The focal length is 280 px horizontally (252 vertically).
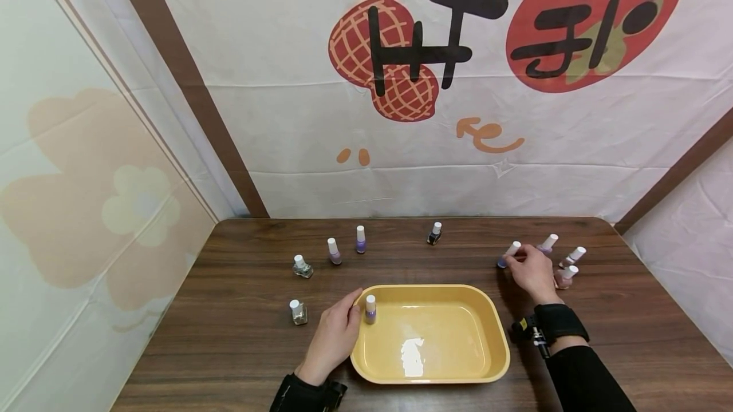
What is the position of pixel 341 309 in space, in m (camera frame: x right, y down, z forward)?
(-0.058, 0.176, 0.419)

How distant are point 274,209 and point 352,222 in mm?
195

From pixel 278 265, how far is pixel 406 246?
11.36 inches

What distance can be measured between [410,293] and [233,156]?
0.466 metres

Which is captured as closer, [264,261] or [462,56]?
[462,56]

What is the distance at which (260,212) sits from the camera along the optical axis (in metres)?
0.695

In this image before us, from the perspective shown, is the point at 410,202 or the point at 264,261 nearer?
the point at 264,261

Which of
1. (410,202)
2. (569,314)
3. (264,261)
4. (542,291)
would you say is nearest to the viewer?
(569,314)

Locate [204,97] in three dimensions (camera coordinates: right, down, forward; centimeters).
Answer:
(-29.4, -20.2, 46.2)

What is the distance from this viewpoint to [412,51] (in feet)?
1.389

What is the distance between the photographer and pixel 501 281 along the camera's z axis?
577 millimetres

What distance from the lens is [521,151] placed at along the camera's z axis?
0.581 metres

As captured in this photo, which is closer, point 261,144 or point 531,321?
point 531,321

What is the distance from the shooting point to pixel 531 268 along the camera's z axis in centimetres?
48.7

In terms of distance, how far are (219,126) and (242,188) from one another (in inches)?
6.80

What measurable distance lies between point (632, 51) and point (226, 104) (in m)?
0.668

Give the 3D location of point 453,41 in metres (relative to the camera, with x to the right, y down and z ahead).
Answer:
(0.111, -0.276, 0.418)

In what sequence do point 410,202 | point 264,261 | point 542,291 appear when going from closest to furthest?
point 542,291
point 264,261
point 410,202

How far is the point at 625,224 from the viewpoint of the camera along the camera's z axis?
0.739m

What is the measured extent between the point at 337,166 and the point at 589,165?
547mm

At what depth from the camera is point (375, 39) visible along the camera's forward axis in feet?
1.330

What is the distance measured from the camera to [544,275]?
472mm

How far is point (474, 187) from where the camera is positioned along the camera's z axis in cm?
65.9
